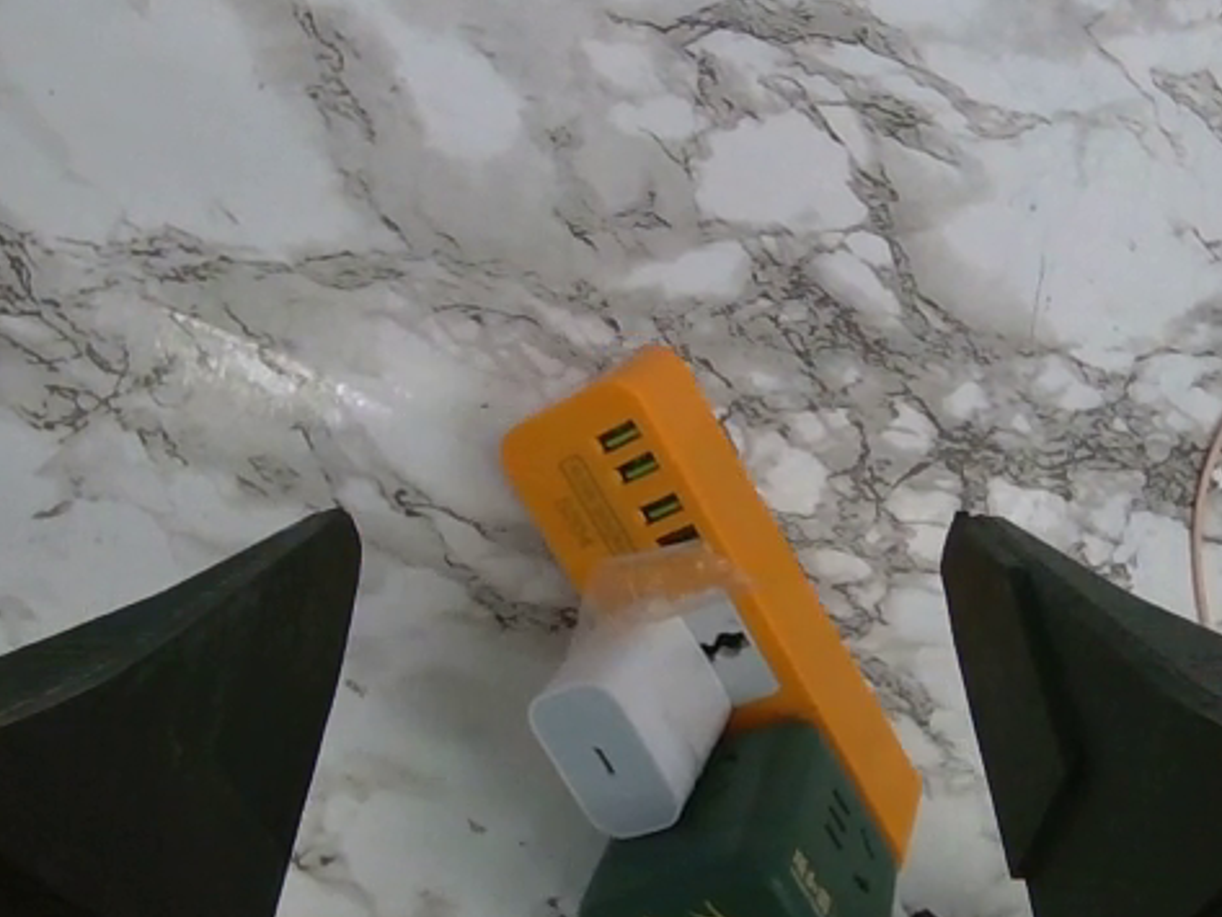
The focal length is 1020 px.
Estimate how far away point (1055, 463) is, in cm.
35.6
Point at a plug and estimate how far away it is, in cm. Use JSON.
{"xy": [629, 721], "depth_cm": 21.9}
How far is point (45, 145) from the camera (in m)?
0.265
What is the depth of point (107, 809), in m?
0.087
